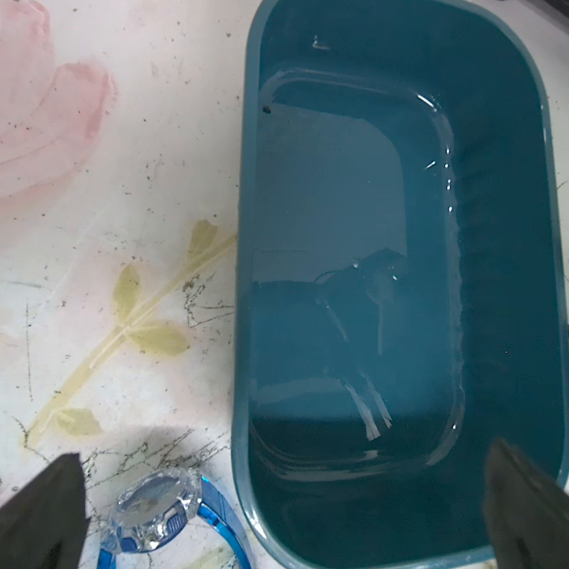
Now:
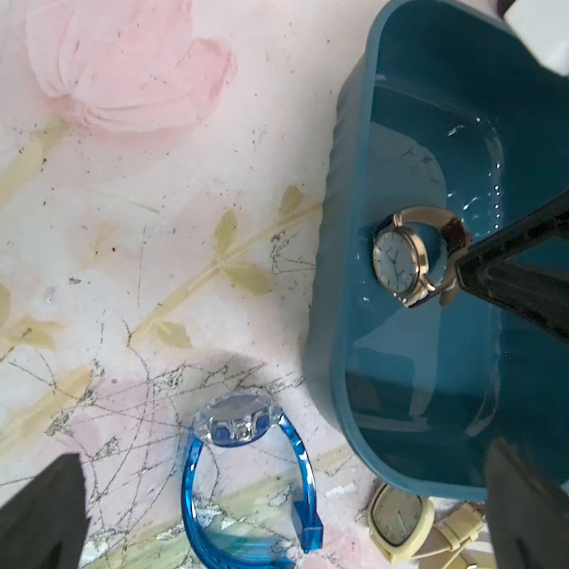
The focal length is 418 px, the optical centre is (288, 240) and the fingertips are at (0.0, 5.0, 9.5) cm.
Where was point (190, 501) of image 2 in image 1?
out of view
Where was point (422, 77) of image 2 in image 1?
[346, 61]
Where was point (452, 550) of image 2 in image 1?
out of view
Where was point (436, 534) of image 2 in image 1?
out of view
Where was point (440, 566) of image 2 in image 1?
out of view
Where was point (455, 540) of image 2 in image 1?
out of view
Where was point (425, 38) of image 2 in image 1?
[338, 19]
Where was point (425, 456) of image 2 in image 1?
[375, 515]
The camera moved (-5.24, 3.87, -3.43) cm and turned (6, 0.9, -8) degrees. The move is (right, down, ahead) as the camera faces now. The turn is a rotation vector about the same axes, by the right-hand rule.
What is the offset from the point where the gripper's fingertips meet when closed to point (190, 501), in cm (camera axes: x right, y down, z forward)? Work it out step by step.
Same point in image 1: out of view, so can't triangulate
Depth: about 19.2 cm
Right of the camera: about -4.5 cm
Down from the camera: about 11.2 cm
Offset = (right, down, depth) - fingertips = (-4.5, 11.2, 19.2) - (0.0, 5.0, 9.5) = (-4.5, 6.2, 9.7) cm
Would the fingertips close on that exact spot? no
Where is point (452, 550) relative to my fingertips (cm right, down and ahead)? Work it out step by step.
Same point in image 1: out of view, so can't triangulate
Depth: about 23.4 cm
Right of the camera: about 9.2 cm
Down from the camera: about 16.3 cm
Offset = (right, down, depth) - fingertips = (9.2, 16.3, 23.4) - (0.0, 5.0, 9.5) = (9.2, 11.3, 13.9) cm
Would the fingertips close on that exact spot? no
